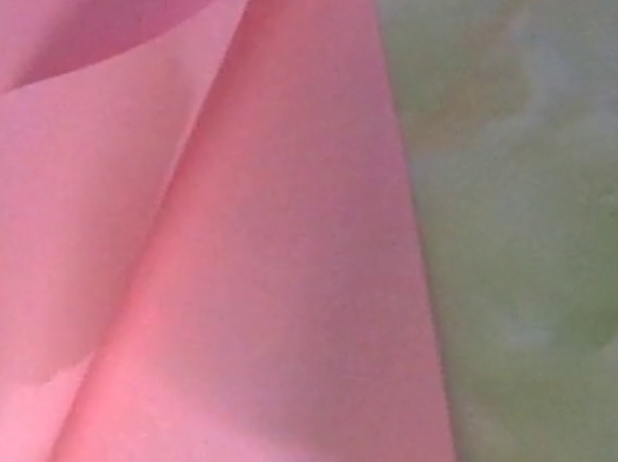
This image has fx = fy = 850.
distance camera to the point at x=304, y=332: 0.099 metres
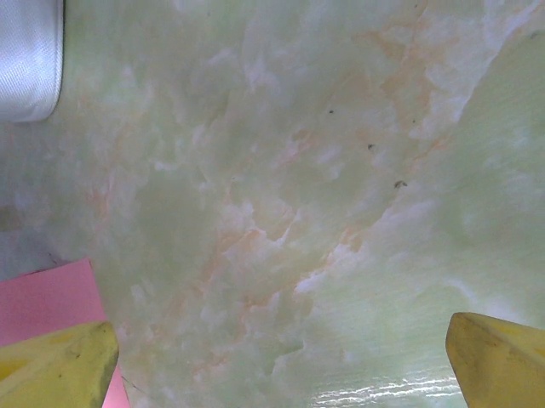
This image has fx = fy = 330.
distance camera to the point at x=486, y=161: 0.115 metres
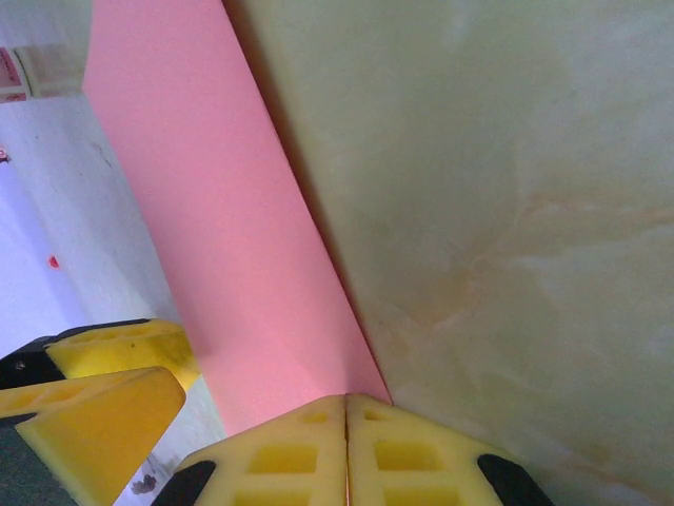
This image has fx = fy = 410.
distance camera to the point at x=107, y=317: 0.373 metres
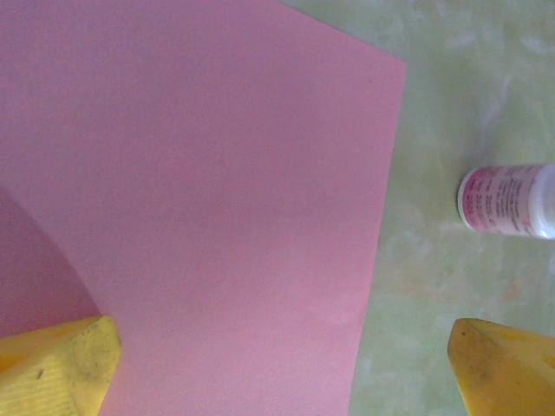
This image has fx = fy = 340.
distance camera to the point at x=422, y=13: 0.133 metres
